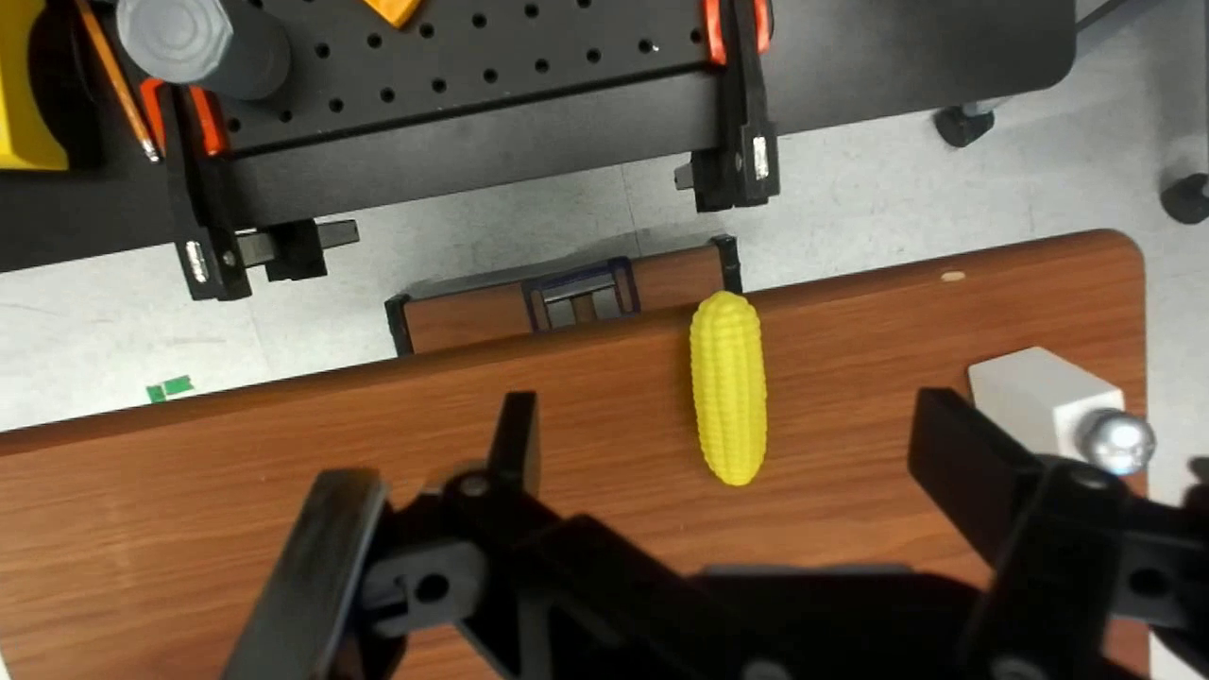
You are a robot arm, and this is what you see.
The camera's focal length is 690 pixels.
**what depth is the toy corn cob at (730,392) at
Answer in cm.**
The depth is 31.1 centimeters.

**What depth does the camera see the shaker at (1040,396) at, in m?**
I'd say 0.294 meters.

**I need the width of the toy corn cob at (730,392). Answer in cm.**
3.3 centimeters

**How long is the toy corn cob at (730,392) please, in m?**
I'd say 0.093 meters.

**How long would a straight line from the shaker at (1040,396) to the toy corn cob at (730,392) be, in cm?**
~12.9 centimeters

